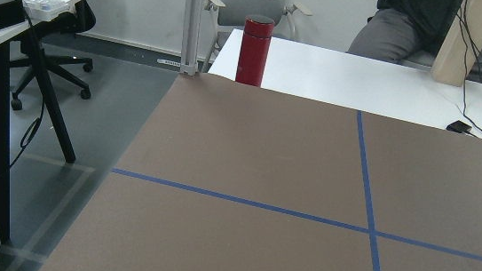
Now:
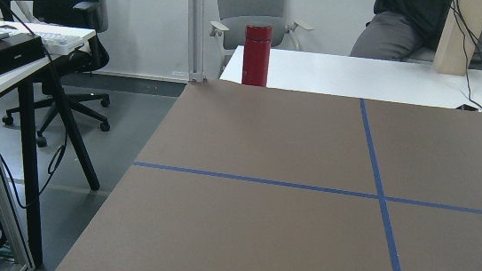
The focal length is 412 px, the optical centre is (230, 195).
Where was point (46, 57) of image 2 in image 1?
[26, 21]
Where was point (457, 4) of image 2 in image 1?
[464, 13]
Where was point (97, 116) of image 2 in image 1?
[77, 82]
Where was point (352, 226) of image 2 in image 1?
[341, 265]
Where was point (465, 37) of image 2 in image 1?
[467, 48]
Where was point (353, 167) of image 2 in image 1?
[346, 193]
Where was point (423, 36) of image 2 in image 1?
[424, 39]
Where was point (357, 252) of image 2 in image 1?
out of view
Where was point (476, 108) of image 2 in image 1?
[469, 126]
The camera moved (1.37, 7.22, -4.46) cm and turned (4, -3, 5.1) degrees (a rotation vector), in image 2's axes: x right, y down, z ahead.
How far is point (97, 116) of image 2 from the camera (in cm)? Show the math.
Same point in image 1: (77, 82)
Lens distortion: small
Corrected for the turn = (77, 82) rotated by (-4, 3, -5.1) degrees = (95, 127)
Disparity in y = 127 − 116 = 11 px
Pixels from centre = 127 − 195 = -68 px
Depth = (focal length × move down − pixels from centre × move ahead) / disparity = (412 × 7.22 − (-68) × (-4.46)) / 11 = (2974.64 − 303.28) / 11 = 2671.36 / 11 = 242.9 cm
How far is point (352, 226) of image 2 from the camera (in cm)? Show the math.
Same point in image 1: (341, 265)
Lens distortion: small
Corrected for the turn = (341, 265) rotated by (-4, 3, -5.1) degrees = (373, 285)
Disparity in y = 285 − 226 = 59 px
Pixels from centre = 285 − 195 = 90 px
Depth = (focal length × move down − pixels from centre × move ahead) / disparity = (412 × 7.22 − 90 × (-4.46)) / 59 = (2974.64 − (-401.4)) / 59 = 3376.04 / 59 = 57.2 cm
